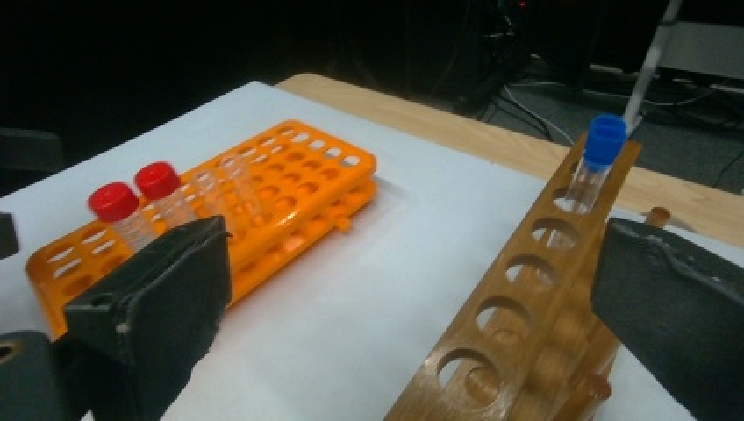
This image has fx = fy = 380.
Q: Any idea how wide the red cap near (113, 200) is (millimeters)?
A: 19 mm.
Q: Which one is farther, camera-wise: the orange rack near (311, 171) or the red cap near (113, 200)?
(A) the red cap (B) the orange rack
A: (B) the orange rack
